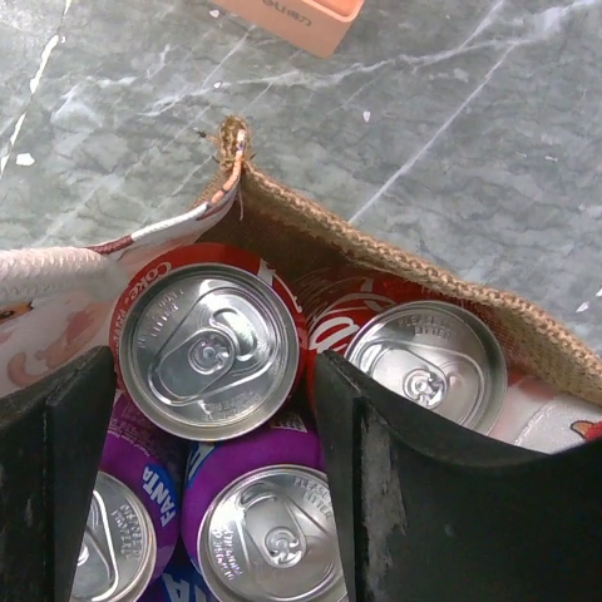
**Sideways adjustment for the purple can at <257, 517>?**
Estimate: 1.1 cm to the right.

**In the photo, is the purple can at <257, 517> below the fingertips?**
Yes.

